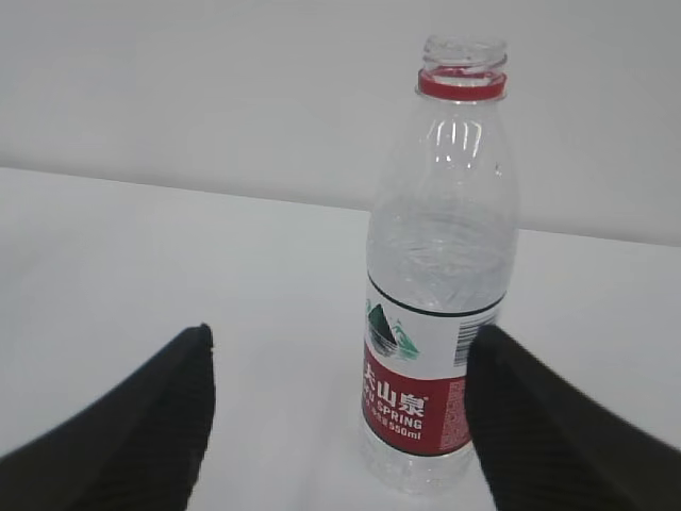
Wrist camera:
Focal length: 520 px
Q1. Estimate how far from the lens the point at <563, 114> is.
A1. 45.6 centimetres

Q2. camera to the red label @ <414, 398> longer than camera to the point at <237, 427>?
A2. Nope

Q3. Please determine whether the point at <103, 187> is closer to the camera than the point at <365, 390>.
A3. Nope

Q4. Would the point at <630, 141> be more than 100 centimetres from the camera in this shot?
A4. Nope

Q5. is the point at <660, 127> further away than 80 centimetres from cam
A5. Nope

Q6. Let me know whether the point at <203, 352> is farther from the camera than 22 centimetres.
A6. Nope

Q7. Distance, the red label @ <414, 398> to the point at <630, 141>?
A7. 34.6 centimetres

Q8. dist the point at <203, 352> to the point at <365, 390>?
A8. 17.2 centimetres

